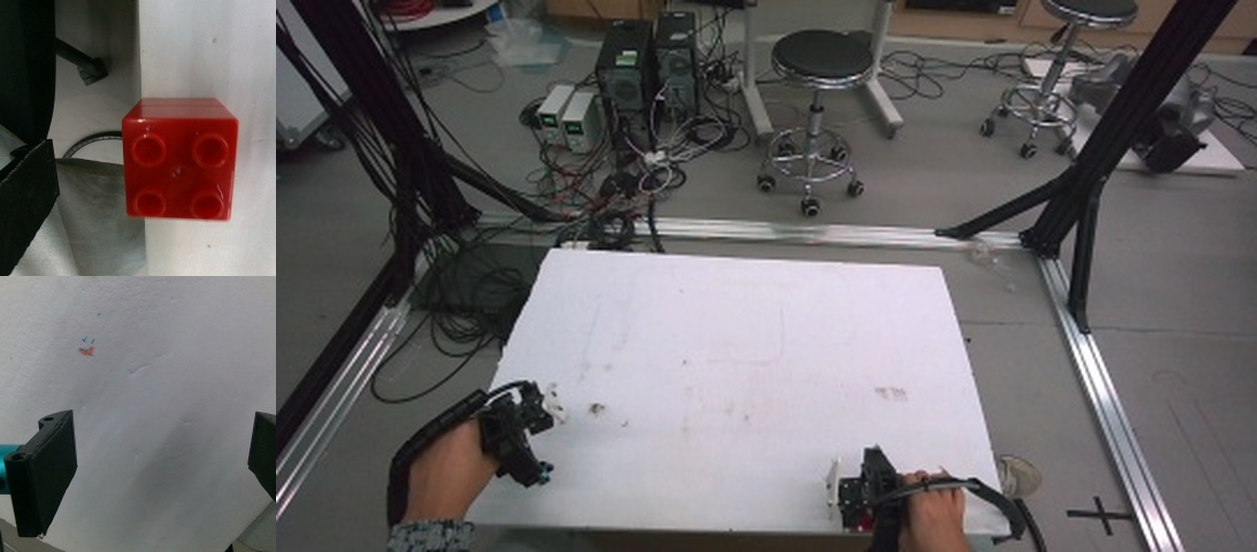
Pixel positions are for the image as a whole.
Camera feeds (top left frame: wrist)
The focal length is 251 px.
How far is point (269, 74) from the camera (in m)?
0.10
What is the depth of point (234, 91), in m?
0.10
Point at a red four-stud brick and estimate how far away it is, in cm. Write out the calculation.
Location: (179, 158)
Edge pixels: (123, 159), (235, 159)
Apparent size = 235 − 123 = 112 px
Physical size ≈ 3.1 cm
Depth = focal length × physical size ÷ apparent size = 251 × 3.1 ÷ 112 = 6.9 cm
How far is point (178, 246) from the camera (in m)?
0.12
